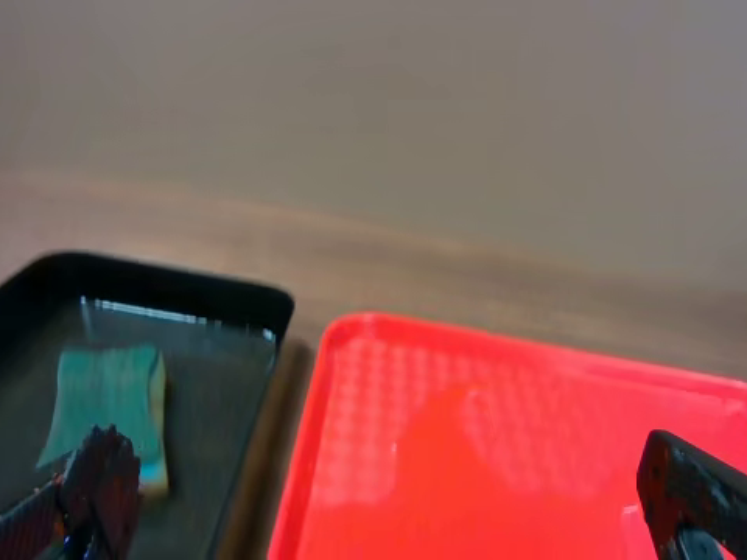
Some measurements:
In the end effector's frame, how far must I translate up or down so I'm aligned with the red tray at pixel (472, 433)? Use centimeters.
Down 17.2 cm.
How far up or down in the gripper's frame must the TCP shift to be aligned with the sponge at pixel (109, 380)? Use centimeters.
Down 10.4 cm.
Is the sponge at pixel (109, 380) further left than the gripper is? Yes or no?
Yes.
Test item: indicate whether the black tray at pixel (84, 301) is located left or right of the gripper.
Left.
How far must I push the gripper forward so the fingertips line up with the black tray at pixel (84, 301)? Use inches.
10.4 in.
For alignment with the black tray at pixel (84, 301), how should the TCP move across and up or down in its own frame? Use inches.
Left 9.1 in, down 4.3 in.
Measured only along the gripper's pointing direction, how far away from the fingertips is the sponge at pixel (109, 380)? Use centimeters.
16.0 cm.
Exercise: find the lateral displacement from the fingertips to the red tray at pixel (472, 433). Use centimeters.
Right 5.7 cm.
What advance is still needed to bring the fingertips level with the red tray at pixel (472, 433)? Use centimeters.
19.3 cm.
